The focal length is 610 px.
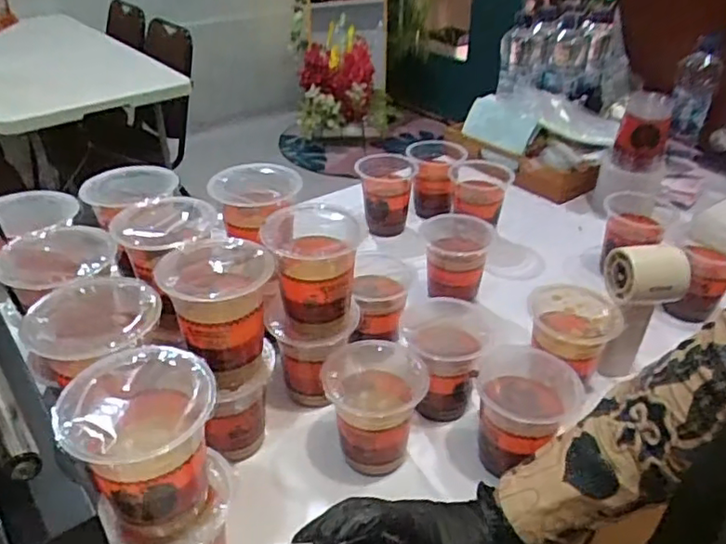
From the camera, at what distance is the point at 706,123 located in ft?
3.406

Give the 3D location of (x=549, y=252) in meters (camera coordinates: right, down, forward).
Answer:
(0.267, -0.027, 0.872)

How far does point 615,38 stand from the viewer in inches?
43.02

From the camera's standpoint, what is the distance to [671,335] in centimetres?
74.5

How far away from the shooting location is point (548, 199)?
975 millimetres

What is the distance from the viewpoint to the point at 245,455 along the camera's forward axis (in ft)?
1.881

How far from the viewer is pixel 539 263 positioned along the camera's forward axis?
2.797ft

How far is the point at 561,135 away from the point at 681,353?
661mm

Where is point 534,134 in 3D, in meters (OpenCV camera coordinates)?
(0.285, -0.230, 1.017)

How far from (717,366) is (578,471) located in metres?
0.121

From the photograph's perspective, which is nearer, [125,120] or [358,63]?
[125,120]

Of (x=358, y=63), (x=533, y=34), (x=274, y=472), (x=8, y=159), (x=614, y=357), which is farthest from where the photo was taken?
(x=358, y=63)

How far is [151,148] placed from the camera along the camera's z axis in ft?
7.416

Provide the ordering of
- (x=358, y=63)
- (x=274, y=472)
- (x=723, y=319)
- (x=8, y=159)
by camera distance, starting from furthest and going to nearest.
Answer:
(x=358, y=63)
(x=8, y=159)
(x=274, y=472)
(x=723, y=319)

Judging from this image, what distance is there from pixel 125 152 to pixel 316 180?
0.762 meters

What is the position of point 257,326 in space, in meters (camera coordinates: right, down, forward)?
(-0.086, 0.044, 0.493)

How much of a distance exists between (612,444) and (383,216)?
50.3 cm

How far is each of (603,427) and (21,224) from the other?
0.508 m

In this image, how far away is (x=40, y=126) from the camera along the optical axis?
1.767m

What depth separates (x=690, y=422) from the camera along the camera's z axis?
0.411 metres

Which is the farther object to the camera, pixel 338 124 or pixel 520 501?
pixel 338 124

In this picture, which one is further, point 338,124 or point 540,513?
point 338,124

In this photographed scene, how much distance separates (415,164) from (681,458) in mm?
561
